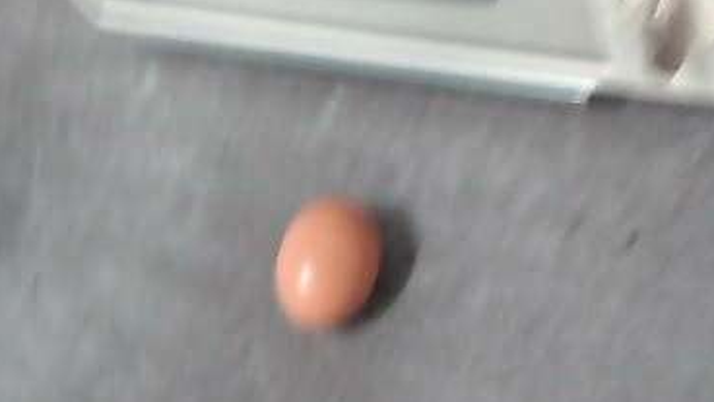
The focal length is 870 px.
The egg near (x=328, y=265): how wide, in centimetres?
4.4 cm

